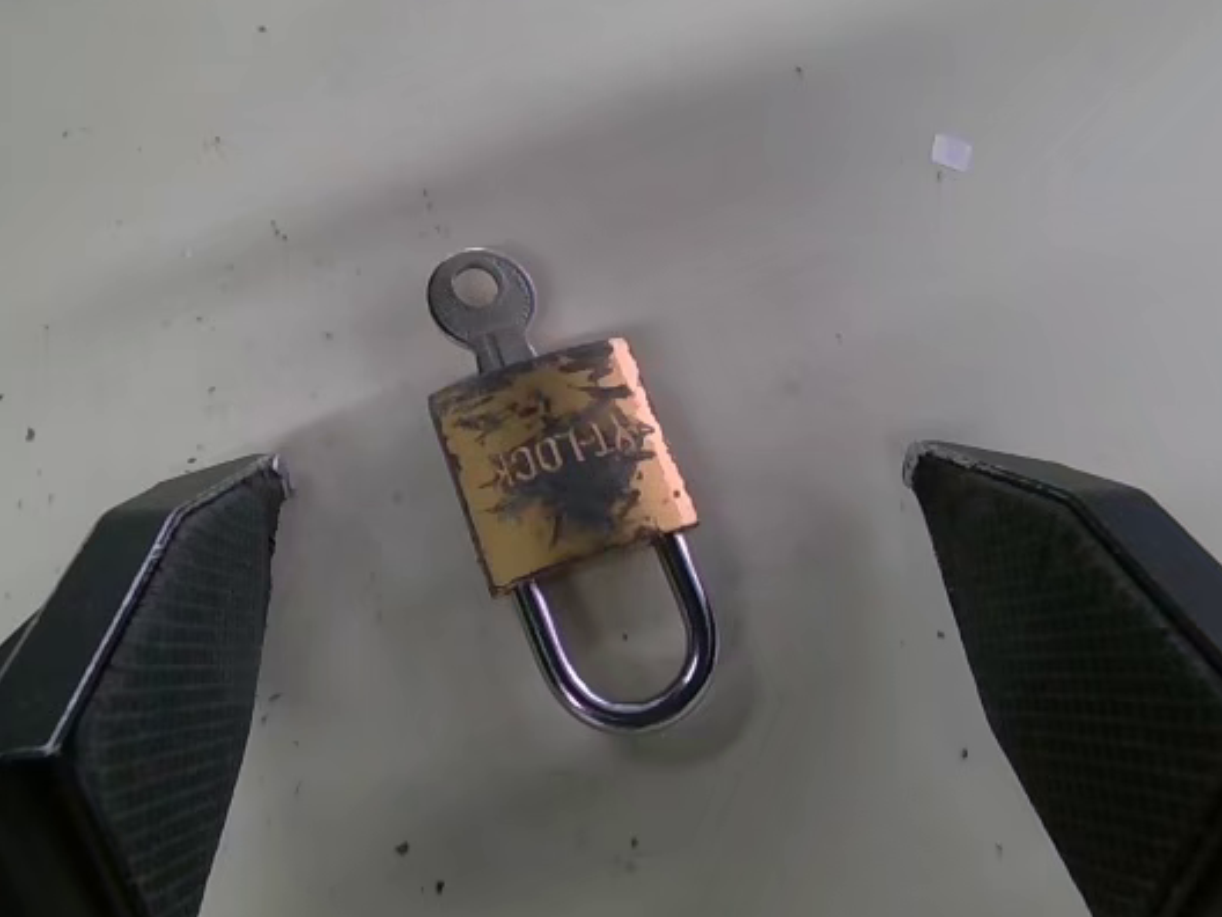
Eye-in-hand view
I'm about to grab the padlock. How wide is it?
0.9 inches.
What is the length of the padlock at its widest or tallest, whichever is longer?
2.3 inches.
